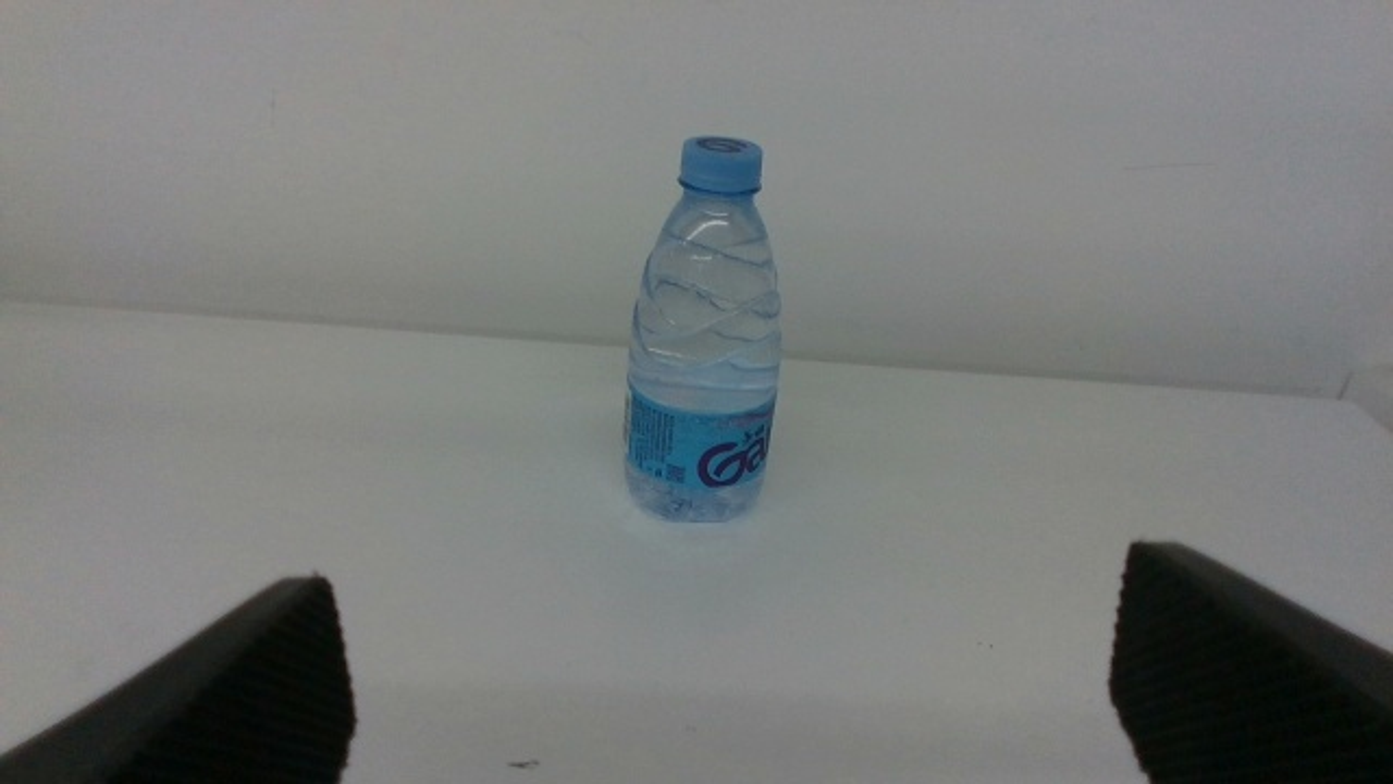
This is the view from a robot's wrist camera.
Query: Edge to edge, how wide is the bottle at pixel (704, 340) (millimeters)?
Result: about 61mm
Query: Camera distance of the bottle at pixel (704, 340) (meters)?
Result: about 0.387m
